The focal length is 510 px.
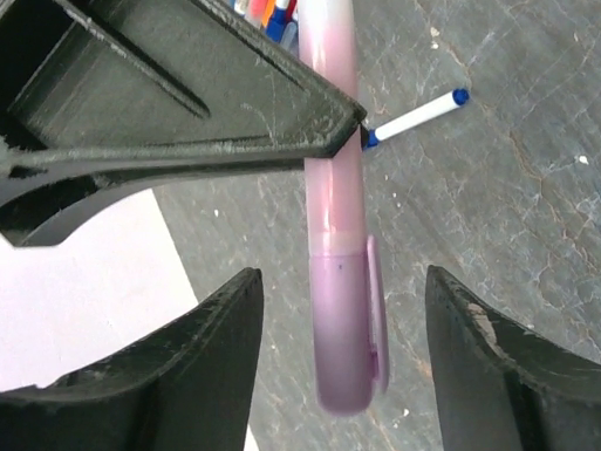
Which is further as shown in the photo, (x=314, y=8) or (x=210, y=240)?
(x=210, y=240)

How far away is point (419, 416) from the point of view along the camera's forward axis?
396 mm

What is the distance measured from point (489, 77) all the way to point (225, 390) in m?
0.23

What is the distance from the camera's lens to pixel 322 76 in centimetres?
12.7

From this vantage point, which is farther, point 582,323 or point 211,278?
point 211,278

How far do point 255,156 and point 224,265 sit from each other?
47.3 centimetres

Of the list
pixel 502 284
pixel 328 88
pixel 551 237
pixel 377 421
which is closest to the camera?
pixel 328 88

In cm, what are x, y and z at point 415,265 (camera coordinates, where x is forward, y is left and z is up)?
(35.1, -8.1, -2.8)

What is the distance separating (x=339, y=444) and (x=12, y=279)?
16.06 inches

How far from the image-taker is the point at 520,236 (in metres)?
0.28

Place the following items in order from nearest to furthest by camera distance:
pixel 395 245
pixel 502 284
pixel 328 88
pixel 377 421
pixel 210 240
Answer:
1. pixel 328 88
2. pixel 502 284
3. pixel 395 245
4. pixel 377 421
5. pixel 210 240

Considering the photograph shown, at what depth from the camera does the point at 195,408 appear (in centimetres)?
8.7

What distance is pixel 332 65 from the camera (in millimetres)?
127

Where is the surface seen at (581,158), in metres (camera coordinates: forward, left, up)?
(0.238, -0.140, 0.033)

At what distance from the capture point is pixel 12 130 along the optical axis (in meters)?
0.13

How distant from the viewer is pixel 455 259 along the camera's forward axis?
0.32 metres

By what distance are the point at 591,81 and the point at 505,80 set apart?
4.5cm

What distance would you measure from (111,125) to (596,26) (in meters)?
0.21

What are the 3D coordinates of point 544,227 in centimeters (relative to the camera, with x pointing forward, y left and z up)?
(26.5, -13.3, -0.1)

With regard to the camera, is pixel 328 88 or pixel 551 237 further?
pixel 551 237

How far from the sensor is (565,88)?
0.23m

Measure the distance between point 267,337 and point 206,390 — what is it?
0.47 m

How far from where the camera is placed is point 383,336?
125mm
